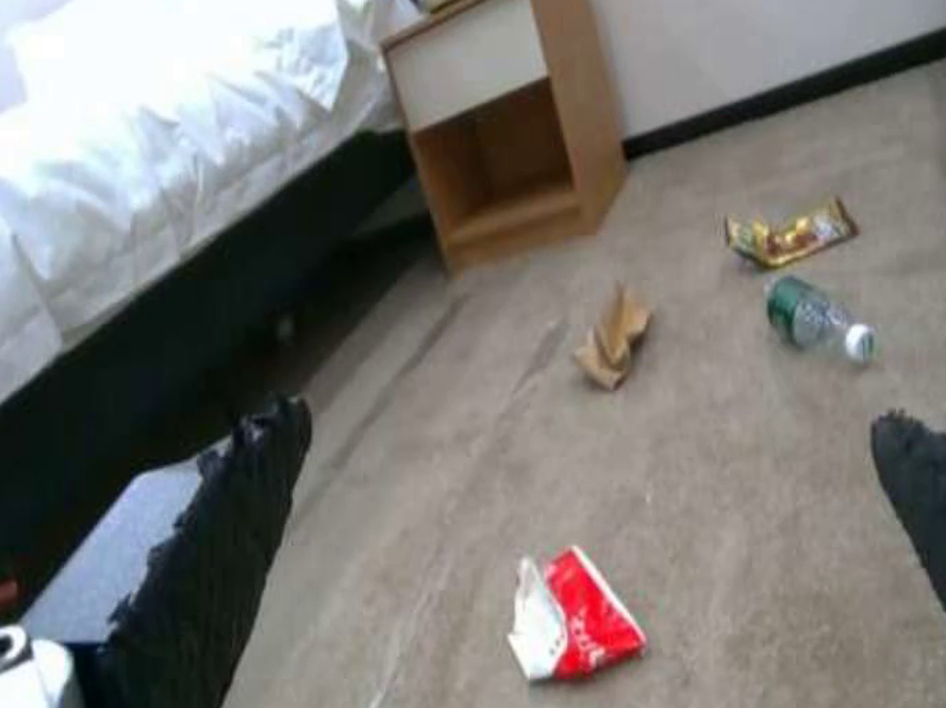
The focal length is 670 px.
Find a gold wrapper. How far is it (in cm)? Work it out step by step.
Position in the image: (767, 245)
Edge pixels: (730, 247), (854, 224)
Apparent size = sqrt((854 - 730)^2 + (247 - 224)^2) = 126 px
Actual size: about 19.7 cm
Depth = focal length * actual size / apparent size = 670 * 19.7 / 126 = 104.8 cm
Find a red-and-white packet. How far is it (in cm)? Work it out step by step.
Position in the image: (573, 629)
Edge pixels: (508, 638), (612, 591)
Apparent size = sqrt((612 - 508)^2 + (638 - 591)^2) = 114 px
Actual size: about 11.6 cm
Depth = focal length * actual size / apparent size = 670 * 11.6 / 114 = 68.2 cm
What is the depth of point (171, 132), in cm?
110.3
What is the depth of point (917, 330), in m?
0.83
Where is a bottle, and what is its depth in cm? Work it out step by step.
Position in the image: (805, 317)
Edge pixels: (767, 294), (871, 356)
Apparent size = sqrt((871 - 767)^2 + (356 - 294)^2) = 121 px
Actual size: about 15.0 cm
Depth = focal length * actual size / apparent size = 670 * 15.0 / 121 = 83.1 cm
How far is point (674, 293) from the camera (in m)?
1.16
